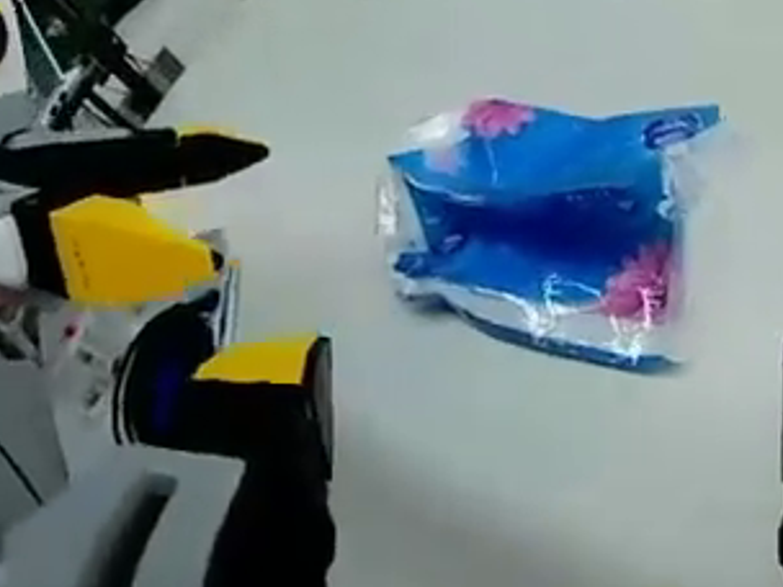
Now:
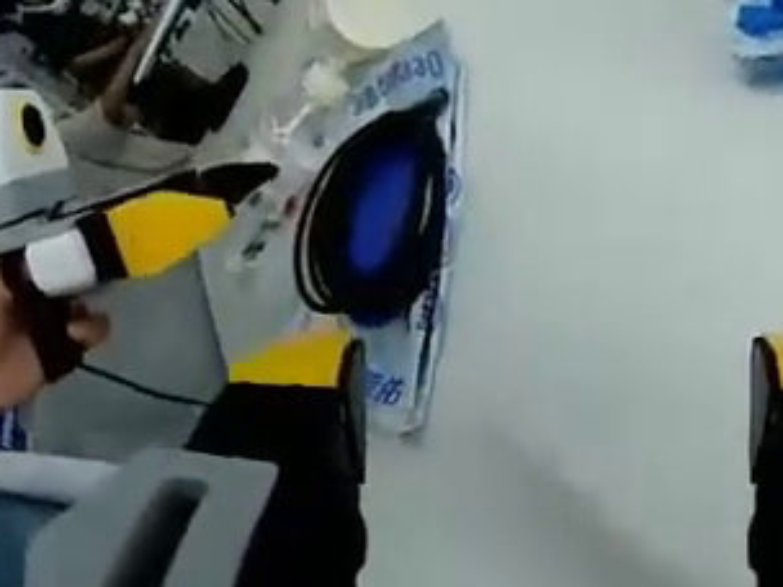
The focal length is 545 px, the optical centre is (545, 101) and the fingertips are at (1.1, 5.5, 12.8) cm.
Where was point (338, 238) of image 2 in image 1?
[146, 400]
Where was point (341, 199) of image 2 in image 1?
[146, 371]
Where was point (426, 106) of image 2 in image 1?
[203, 303]
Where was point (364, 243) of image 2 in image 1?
[162, 408]
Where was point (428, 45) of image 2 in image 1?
[212, 245]
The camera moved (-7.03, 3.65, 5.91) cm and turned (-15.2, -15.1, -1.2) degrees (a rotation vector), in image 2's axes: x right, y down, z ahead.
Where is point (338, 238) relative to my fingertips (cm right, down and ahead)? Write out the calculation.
Same point in image 1: (146, 400)
Lens distortion: too large to triangulate
Depth by eye ≈ 27.5 cm
Right of the camera ≈ -11.3 cm
Down from the camera ≈ 7.4 cm
From the fingertips = (right, down, depth) - fingertips = (-11.3, 7.4, 27.5) - (1.1, 5.5, 12.8) = (-12.4, 1.9, 14.7) cm
Would the fingertips close on that exact spot? no
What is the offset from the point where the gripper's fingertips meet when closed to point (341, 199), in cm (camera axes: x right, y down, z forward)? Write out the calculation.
Same point in image 1: (146, 371)
Lens distortion: too large to triangulate
Depth by eye ≈ 28.4 cm
Right of the camera ≈ -11.3 cm
Down from the camera ≈ 5.4 cm
From the fingertips = (right, down, depth) - fingertips = (-11.3, 5.4, 28.4) - (1.1, 5.5, 12.8) = (-12.4, -0.1, 15.6) cm
Would the fingertips close on that exact spot? no
